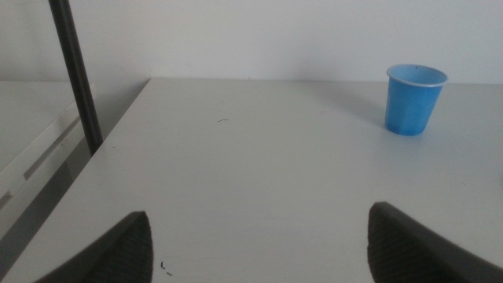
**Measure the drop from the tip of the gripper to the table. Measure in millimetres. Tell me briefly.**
I'd estimate 146 millimeters.

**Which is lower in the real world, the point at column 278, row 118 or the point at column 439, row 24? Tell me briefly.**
It's the point at column 278, row 118.

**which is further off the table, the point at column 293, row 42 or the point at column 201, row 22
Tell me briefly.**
It's the point at column 201, row 22.

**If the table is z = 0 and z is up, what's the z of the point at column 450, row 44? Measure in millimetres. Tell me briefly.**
Its height is 72 millimeters.

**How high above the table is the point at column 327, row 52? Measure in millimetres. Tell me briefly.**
It's 54 millimeters up.

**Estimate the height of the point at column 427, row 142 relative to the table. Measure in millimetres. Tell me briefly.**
Its height is 0 millimeters.

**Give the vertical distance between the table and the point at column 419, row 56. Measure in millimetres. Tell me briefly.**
Its height is 50 millimeters.

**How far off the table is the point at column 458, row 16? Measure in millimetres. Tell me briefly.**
Its height is 116 millimeters.

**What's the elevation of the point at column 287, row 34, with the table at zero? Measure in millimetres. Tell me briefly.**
Its height is 83 millimeters.

